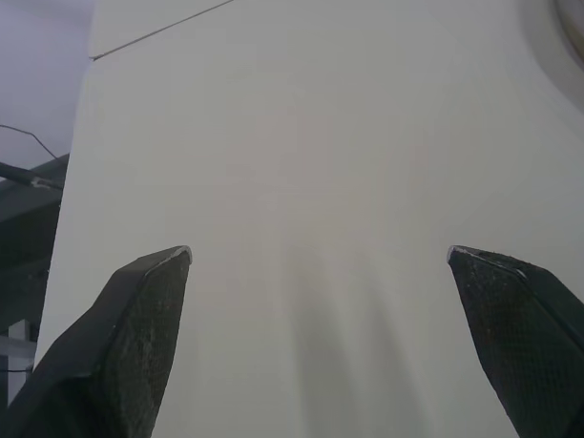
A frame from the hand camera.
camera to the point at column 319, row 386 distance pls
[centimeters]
Approximately 15.3 cm.
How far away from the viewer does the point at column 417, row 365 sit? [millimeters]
Approximately 145 mm.
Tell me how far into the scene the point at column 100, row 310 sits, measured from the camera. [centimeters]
Approximately 6.5 cm.
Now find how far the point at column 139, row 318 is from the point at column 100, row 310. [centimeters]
Approximately 0.7 cm.
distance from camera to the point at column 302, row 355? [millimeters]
Approximately 161 mm.
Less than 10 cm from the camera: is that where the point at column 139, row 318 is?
Yep.
